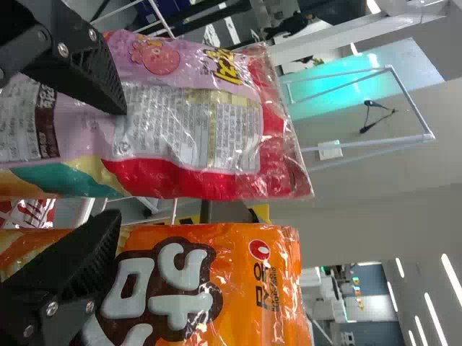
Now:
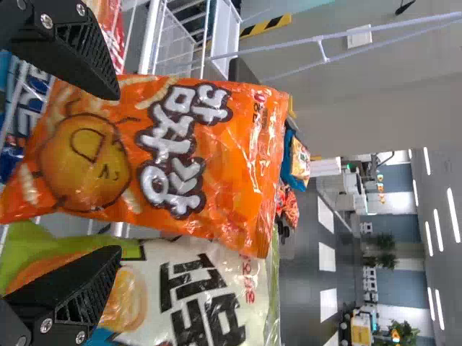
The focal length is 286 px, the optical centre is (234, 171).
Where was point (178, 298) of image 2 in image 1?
out of view
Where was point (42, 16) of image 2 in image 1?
moved
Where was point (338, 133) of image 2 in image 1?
[317, 243]
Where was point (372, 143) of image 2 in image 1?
[351, 253]
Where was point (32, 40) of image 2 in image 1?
moved
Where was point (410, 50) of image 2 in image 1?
[380, 165]
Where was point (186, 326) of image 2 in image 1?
out of view
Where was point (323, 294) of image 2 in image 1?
out of view
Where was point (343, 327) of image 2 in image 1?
out of view
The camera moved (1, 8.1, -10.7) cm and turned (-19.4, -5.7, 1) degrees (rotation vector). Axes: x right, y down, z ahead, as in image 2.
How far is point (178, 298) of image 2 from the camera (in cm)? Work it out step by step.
In image 1: out of view, so can't triangulate
Depth by eye ≈ 21.0 cm
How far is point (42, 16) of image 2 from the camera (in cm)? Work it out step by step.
In image 1: it moved, so can't triangulate
Depth by eye ≈ 11.5 cm
